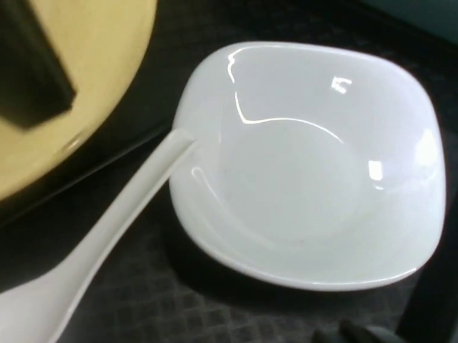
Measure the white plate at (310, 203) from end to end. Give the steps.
Physical size ~ 11.9 cm
Edges: (187, 157), (444, 177)
Size in the image = sqrt((444 - 187)**2 + (177 - 157)**2) = 258 px
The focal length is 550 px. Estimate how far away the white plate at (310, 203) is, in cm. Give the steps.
Depth = focal length * physical size / size in the image = 550 * 11.9 / 258 = 25.4 cm
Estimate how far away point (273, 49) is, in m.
0.280
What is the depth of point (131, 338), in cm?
25.4
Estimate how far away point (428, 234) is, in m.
0.242
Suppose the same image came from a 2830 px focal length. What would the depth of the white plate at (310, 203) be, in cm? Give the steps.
Depth = focal length * physical size / size in the image = 2830 * 11.9 / 258 = 130.5 cm
